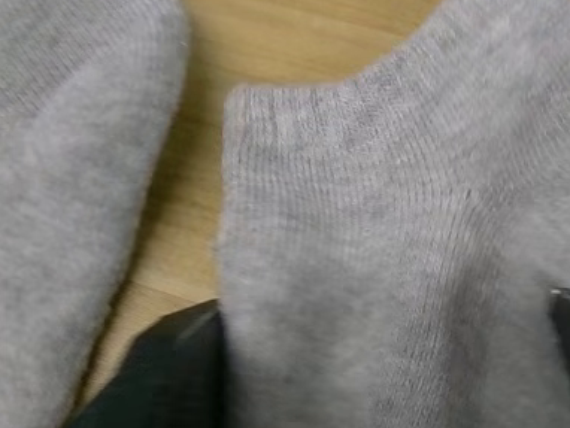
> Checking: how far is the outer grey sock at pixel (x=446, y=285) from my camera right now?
95 mm
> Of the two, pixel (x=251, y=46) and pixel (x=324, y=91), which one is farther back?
pixel (x=251, y=46)
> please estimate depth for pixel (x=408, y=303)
92 mm
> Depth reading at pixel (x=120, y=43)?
114 mm
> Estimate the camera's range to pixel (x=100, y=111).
106 mm
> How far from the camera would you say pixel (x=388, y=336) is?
91 mm
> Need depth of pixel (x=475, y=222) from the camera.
102 mm
